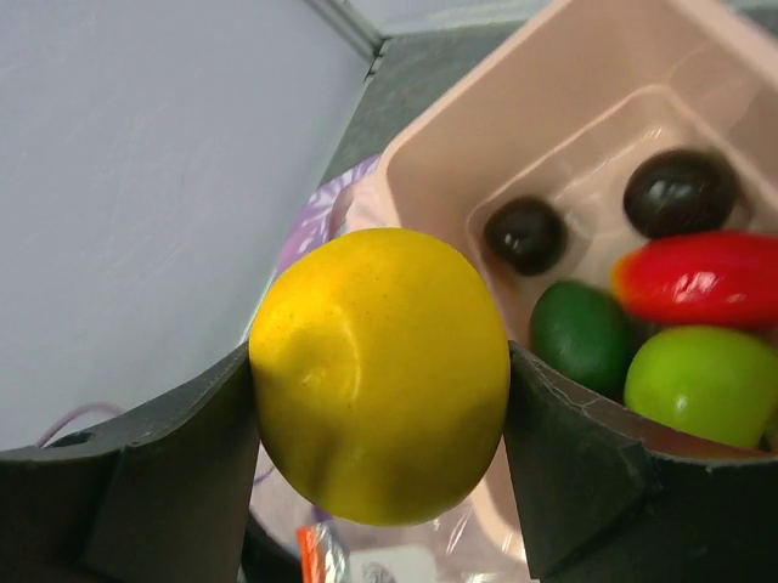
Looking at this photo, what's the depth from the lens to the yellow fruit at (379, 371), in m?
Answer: 0.105 meters
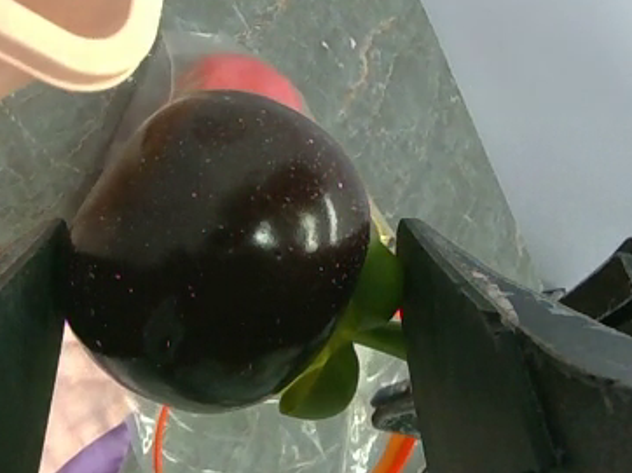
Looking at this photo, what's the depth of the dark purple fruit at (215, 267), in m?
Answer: 0.110 meters
